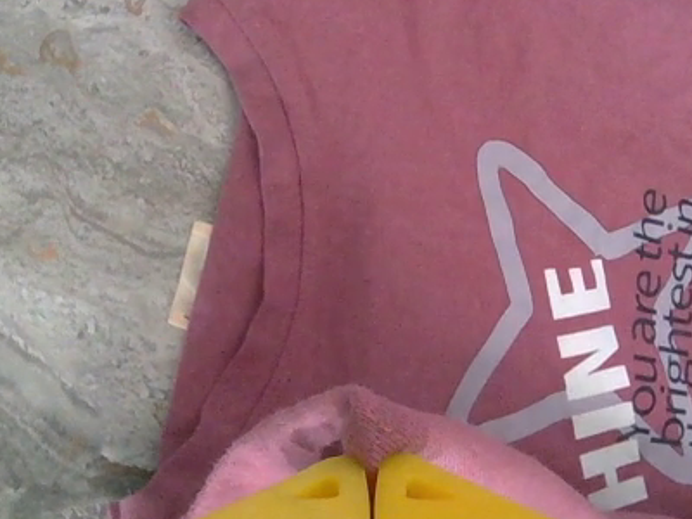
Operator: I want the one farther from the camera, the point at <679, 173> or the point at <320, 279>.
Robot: The point at <679, 173>
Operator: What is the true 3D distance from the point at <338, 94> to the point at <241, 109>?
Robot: 4.1 cm
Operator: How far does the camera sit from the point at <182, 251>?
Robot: 25.4 cm
